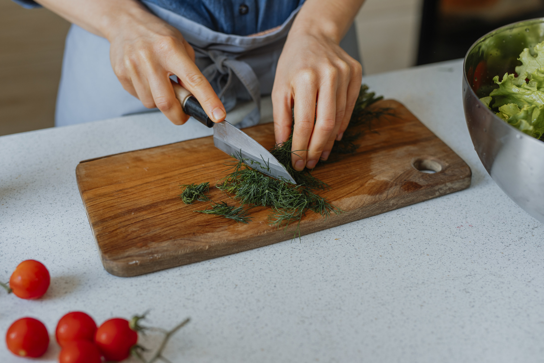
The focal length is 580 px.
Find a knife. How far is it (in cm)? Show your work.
Pixel: (234, 139)
Opposite edges: (172, 85), (296, 183)
Span in pixels = √((296 - 172)² + (183 - 85)²) = 158 px
Physical span ≈ 15.9 cm
Depth = focal length × physical span / span in pixels = 580 × 15.9 / 158 = 58.4 cm
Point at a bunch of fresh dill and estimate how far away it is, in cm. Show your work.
Pixel: (286, 191)
Opposite edges: (195, 210), (390, 114)
Span in pixels = √((390 - 195)² + (210 - 114)²) = 217 px
Physical span ≈ 20.9 cm
Depth = focal length × physical span / span in pixels = 580 × 20.9 / 217 = 55.9 cm
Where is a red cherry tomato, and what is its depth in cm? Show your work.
Pixel: (27, 338)
Opposite edges: (5, 334), (48, 342)
Span in pixels = √((48 - 5)² + (342 - 334)²) = 44 px
Physical span ≈ 3.2 cm
Depth = focal length × physical span / span in pixels = 580 × 3.2 / 44 = 42.2 cm
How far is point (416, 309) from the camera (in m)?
0.469
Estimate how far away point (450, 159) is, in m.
0.608
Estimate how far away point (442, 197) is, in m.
0.582
